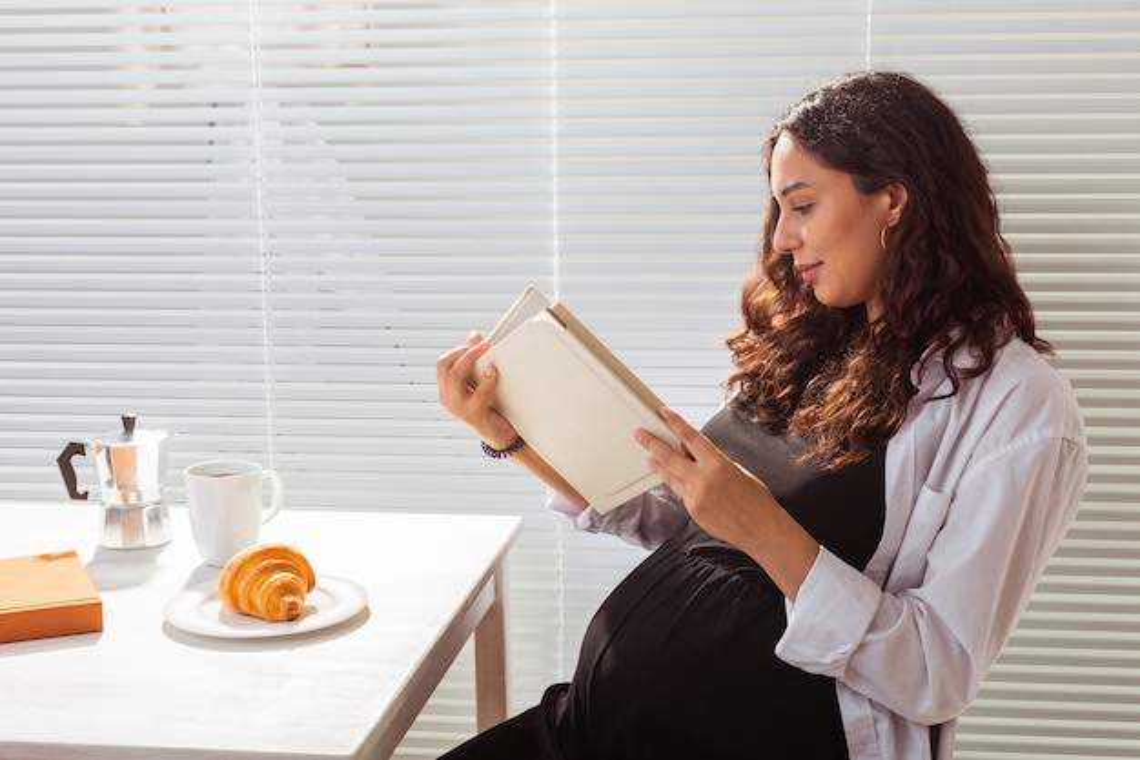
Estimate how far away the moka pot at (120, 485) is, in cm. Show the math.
Edge pixels: (125, 413), (125, 550)
Actual size ≈ 18.0 cm
Size in pixels = 550 − 413 = 137 px
Focal length ≈ 1240 px
Distance from the camera = focal length × actual size ÷ size in pixels = 1240 × 18.0 ÷ 137 = 162.9 cm
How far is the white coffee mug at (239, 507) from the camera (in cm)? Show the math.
Edge pixels: (220, 459), (220, 568)
Actual size ≈ 13.8 cm
Size in pixels = 568 − 459 = 109 px
Distance from the camera = focal length × actual size ÷ size in pixels = 1240 × 13.8 ÷ 109 = 157.0 cm
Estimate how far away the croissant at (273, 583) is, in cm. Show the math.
Edge pixels: (217, 583), (317, 583)
Actual size ≈ 11.1 cm
Size in pixels = 317 − 217 = 100 px
Distance from the camera = focal length × actual size ÷ size in pixels = 1240 × 11.1 ÷ 100 = 137.6 cm
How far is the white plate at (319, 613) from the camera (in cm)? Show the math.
Edge pixels: (164, 612), (368, 604)
Actual size ≈ 23.1 cm
Size in pixels = √((368 − 164)² + (612 − 604)²) = 204 px
Distance from the camera = focal length × actual size ÷ size in pixels = 1240 × 23.1 ÷ 204 = 140.4 cm
